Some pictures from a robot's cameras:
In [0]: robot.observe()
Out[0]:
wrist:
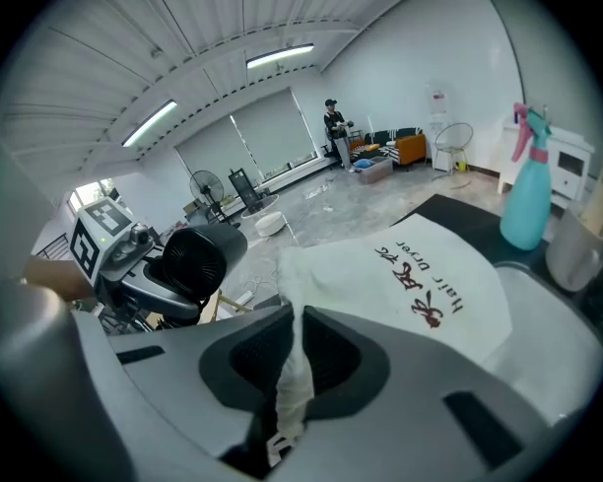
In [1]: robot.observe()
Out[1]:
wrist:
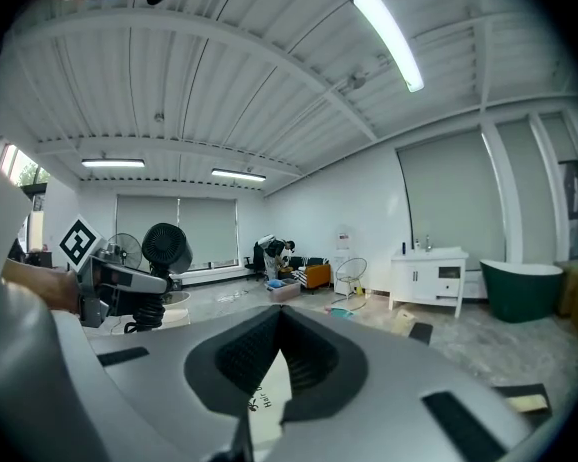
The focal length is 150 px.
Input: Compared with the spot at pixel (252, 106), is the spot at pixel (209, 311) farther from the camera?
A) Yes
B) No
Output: A
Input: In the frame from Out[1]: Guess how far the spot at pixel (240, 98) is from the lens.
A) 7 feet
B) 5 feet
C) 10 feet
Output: B
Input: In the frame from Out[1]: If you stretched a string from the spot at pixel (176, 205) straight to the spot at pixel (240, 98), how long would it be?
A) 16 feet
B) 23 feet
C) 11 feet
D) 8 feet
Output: C
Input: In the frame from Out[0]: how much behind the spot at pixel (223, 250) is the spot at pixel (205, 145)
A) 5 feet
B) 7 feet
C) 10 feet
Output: C
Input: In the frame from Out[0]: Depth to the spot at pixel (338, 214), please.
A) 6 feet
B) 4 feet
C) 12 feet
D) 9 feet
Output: A
